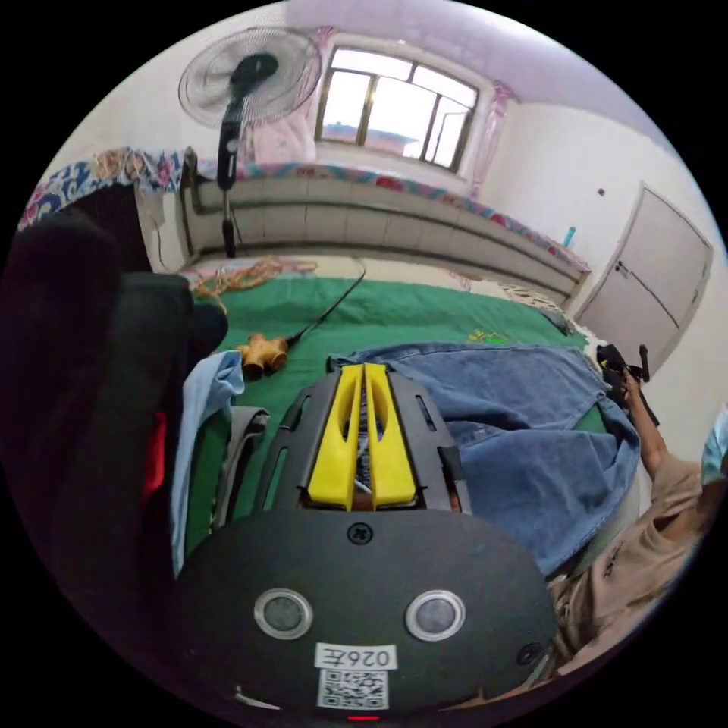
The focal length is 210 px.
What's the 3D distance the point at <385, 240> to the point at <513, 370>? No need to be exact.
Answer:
1.07 m.
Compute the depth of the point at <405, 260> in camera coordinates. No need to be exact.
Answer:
1.29 m.
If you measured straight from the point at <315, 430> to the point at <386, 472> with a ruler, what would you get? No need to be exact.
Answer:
0.03 m.
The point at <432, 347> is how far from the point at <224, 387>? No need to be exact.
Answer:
0.42 m.
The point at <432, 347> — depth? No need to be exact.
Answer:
0.47 m.
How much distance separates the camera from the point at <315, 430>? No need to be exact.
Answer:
0.08 m.
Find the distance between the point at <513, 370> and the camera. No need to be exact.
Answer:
0.50 m.
